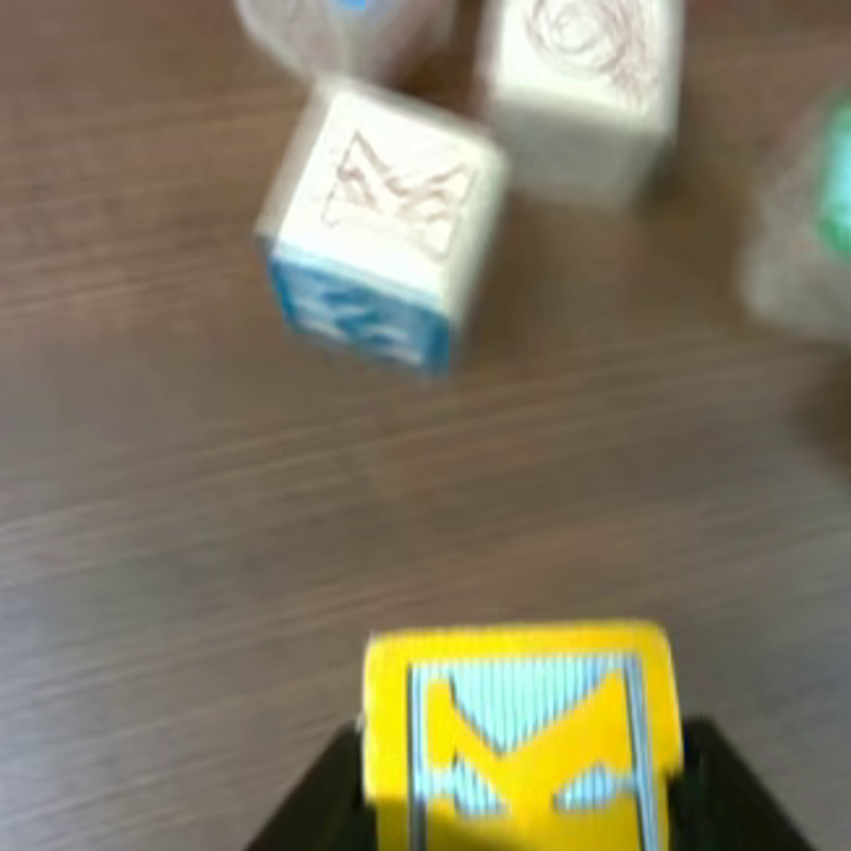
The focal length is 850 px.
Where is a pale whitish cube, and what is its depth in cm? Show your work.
Pixel: (379, 223)
Edge pixels: (339, 342), (419, 102)
Size in pixels = sqrt((419 - 339)^2 + (342 - 102)^2) = 253 px
Physical size: about 4.2 cm
Depth = focal length * physical size / size in pixels = 850 * 4.2 / 253 = 14.1 cm
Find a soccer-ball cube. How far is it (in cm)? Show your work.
Pixel: (580, 56)
Edge pixels: (486, 103), (677, 103)
Size in pixels = 677 - 486 = 191 px
Physical size: about 3.3 cm
Depth = focal length * physical size / size in pixels = 850 * 3.3 / 191 = 14.7 cm
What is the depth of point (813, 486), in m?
0.168
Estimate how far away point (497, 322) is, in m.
0.164
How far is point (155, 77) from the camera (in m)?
0.163
